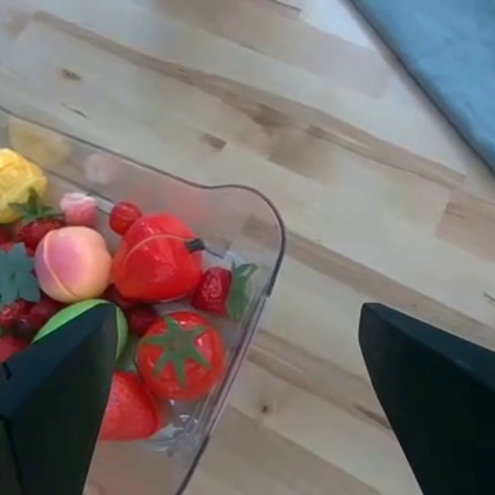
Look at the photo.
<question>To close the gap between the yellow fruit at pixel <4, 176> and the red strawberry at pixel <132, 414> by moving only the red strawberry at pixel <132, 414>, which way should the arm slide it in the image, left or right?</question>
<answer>left</answer>
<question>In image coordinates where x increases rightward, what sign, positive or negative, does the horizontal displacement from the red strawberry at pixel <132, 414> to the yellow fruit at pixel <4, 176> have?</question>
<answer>negative</answer>
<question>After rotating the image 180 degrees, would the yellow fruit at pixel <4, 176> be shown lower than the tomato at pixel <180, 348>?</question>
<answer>yes</answer>
